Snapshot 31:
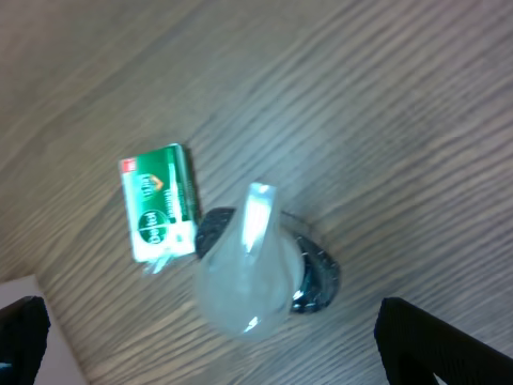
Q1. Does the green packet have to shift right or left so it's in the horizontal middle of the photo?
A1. right

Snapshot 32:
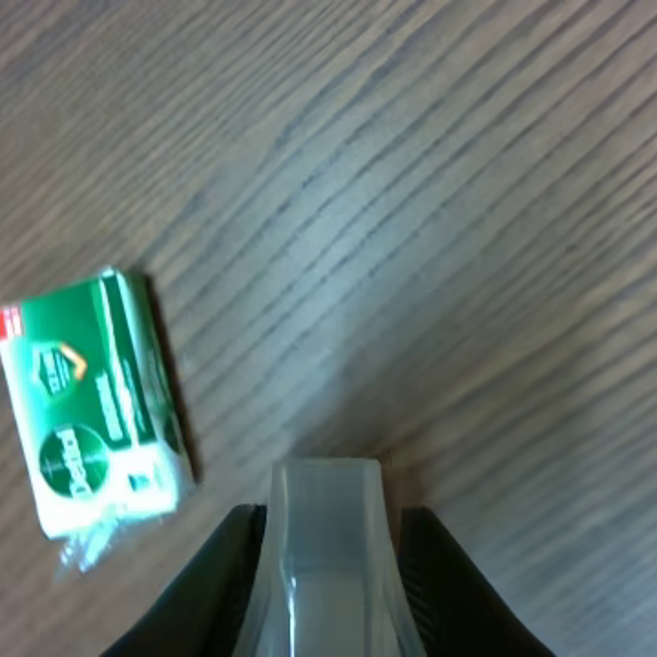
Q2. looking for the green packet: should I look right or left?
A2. left

